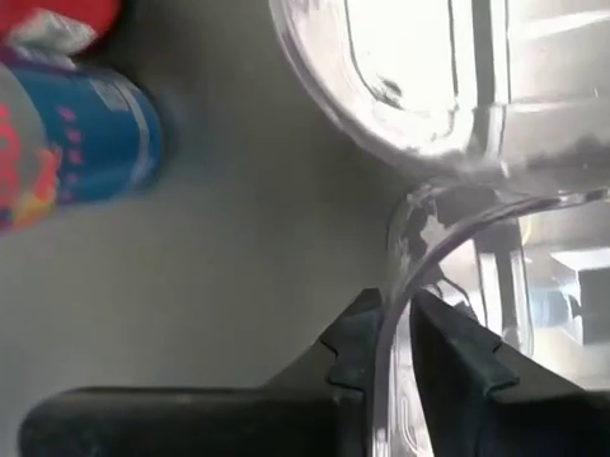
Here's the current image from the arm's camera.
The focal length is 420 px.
Aiming the tool tip at the blue-and-silver can @ <37, 140> without moving forward requires 9.1cm left and 4.1cm up.
